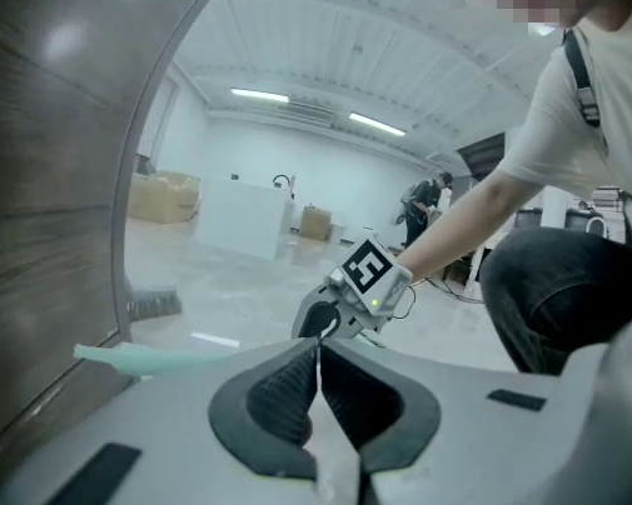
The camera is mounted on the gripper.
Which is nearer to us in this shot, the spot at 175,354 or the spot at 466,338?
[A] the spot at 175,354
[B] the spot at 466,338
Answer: A
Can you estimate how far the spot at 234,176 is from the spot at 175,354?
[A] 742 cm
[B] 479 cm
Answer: B
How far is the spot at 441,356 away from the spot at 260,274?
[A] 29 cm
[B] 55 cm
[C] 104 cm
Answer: C
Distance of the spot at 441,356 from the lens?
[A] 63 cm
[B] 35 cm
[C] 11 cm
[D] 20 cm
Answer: A
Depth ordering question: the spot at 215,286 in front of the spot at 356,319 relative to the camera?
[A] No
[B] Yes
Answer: A
